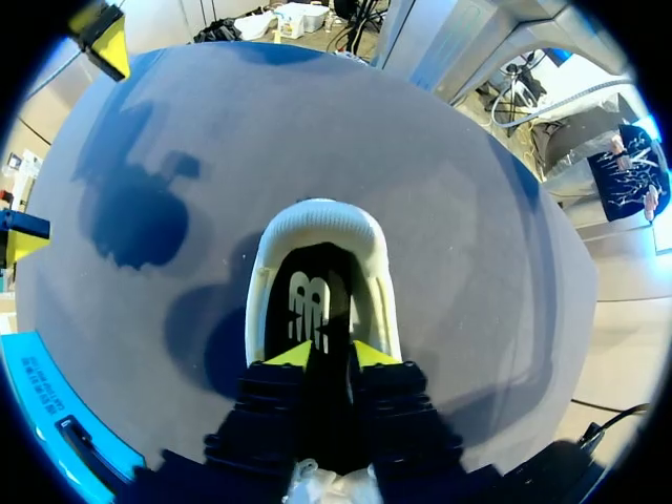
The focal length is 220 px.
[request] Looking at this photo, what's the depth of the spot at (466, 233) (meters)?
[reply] 0.215 meters
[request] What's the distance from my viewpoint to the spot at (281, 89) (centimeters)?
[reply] 20.3 centimeters
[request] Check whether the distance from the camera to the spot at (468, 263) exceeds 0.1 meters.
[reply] yep
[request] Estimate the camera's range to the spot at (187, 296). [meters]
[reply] 0.164 meters
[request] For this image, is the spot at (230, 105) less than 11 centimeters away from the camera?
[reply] nope
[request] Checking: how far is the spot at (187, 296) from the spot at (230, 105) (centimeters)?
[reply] 21.2 centimeters
